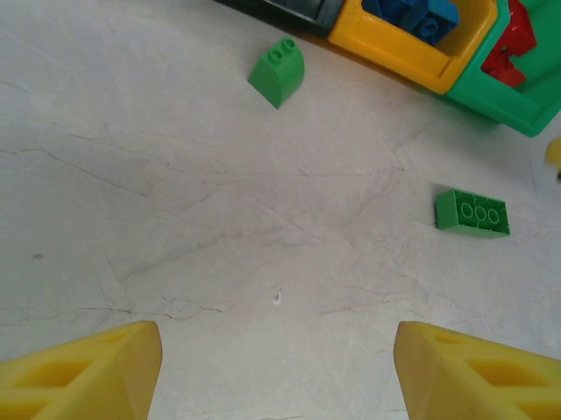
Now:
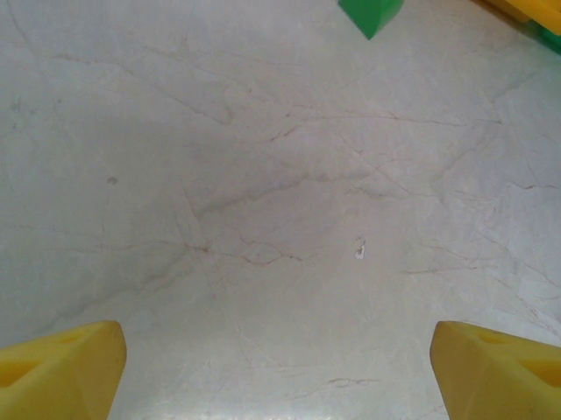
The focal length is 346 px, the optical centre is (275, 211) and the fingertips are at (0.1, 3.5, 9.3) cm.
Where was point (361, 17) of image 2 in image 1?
[268, 91]
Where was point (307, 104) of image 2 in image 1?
[221, 171]
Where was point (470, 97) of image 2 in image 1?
[373, 149]
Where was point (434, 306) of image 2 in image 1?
[351, 341]
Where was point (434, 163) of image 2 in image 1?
[343, 211]
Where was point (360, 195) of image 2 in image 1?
[275, 247]
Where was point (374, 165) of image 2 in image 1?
[287, 219]
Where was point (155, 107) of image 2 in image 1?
[79, 186]
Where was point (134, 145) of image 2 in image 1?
[59, 222]
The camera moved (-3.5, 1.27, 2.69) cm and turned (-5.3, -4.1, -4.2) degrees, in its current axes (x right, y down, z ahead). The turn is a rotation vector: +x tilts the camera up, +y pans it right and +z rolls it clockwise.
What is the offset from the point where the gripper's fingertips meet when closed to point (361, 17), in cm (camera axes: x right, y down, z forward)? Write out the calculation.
Same point in image 1: (268, 91)
Lens distortion: small
Without the rotation = (268, 91) rotated by (5.3, 4.1, 4.2) degrees = (303, 54)
Shift in x = 303 - 361 = -58 px
Pixels from centre = 303 - 275 = 28 px
Depth = (focal length * move right - pixels from centre * move ahead) / shift = (346 * (-3.5) - 28 * 2.69) / (-58) = (-1211 - 75.32) / (-58) = -1286.32 / (-58) = 22.2 cm
Right of the camera ≈ 5.6 cm
Down from the camera ≈ -12.6 cm
Offset = (right, down, depth) - fingertips = (5.6, -12.6, 22.2) - (0.1, 3.5, 9.3) = (5.5, -16.1, 12.9) cm
Between the fingers? no
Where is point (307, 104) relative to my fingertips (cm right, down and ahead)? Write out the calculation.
Same point in image 1: (221, 171)
Lens distortion: small
Without the rotation = (221, 171) rotated by (5.3, 4.1, 4.2) degrees = (250, 136)
Shift in x = 250 - 307 = -57 px
Pixels from centre = 250 - 275 = -25 px
Depth = (focal length * move right - pixels from centre * move ahead) / shift = (346 * (-3.5) - (-25) * 2.69) / (-57) = (-1211 - (-67.25)) / (-57) = -1143.75 / (-57) = 20.1 cm
Right of the camera = (x - centre x) * depth / focal length = (307 - 275) * 20.1 / 346 = 1.9 cm
Down from the camera = (y - centre y) * depth / focal length = (104 - 211) * 20.1 / 346 = -6.2 cm
Offset = (right, down, depth) - fingertips = (1.9, -6.2, 20.1) - (0.1, 3.5, 9.3) = (1.8, -9.7, 10.8) cm
Between the fingers? no
